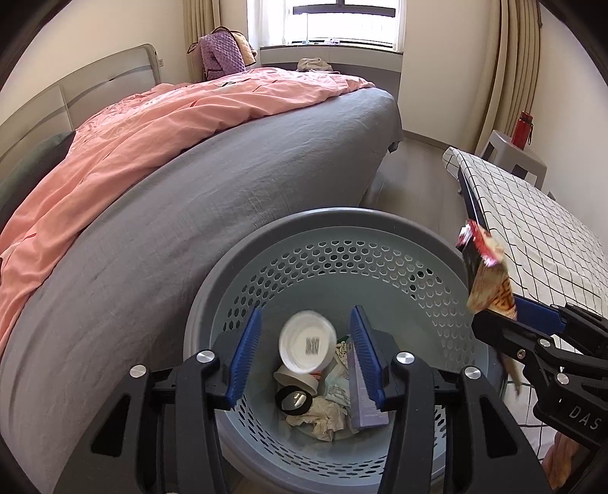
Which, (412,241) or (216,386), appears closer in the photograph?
(216,386)

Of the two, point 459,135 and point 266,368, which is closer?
point 266,368

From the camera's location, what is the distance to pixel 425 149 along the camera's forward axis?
157.8cm

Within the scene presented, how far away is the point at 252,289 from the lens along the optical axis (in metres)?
0.231

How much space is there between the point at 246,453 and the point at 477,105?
2019mm

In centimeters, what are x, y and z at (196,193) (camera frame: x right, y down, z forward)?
(-12.5, -7.6, 24.2)

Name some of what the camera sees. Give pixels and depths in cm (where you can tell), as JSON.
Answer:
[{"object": "pink duvet", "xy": [152, 125], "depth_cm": 26.9}, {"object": "grey sheet", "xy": [228, 198], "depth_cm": 24.8}, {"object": "red bottle", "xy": [523, 127]}, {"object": "purple bag", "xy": [220, 57]}, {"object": "grey perforated basket", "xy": [342, 222], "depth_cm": 24.4}, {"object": "white round cup", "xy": [308, 346]}]

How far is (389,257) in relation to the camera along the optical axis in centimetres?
25.8

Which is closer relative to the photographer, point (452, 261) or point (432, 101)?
point (452, 261)

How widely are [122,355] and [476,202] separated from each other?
47.9cm

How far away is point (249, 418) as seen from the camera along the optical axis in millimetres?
160

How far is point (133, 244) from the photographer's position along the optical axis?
190 millimetres

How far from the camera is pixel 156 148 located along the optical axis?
266 mm

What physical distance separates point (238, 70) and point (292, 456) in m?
1.928

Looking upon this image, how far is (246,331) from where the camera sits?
96 millimetres

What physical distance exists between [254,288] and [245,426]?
0.136 meters

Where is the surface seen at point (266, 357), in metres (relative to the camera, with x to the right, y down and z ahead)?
(-0.052, 0.132, 0.295)

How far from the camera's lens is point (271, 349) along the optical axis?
0.300 metres
